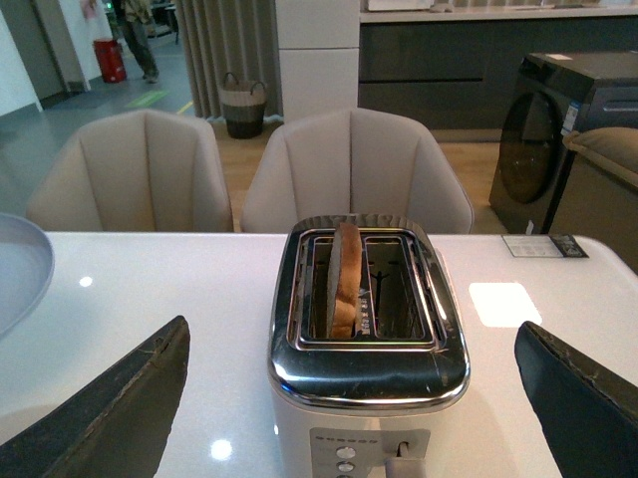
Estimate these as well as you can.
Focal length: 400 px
range to the toaster at (369, 399) (millimetres)	259
the bread at (344, 270) vs the small dark card at (543, 246) farther	small dark card
nearer to lens (the point at (388, 312) / the point at (439, 330))	point at (439, 330)
viewer distance to the point at (554, 400) (millimetres)	85
the point at (548, 244) observed depth (millimetres)	739
farther one between the point at (468, 366) and the point at (617, 401)	point at (468, 366)
the point at (548, 434) distance to camera (millimetres)	88
point-to-point distance the small dark card at (543, 246)–the bread at (344, 270) (millimetres)	576
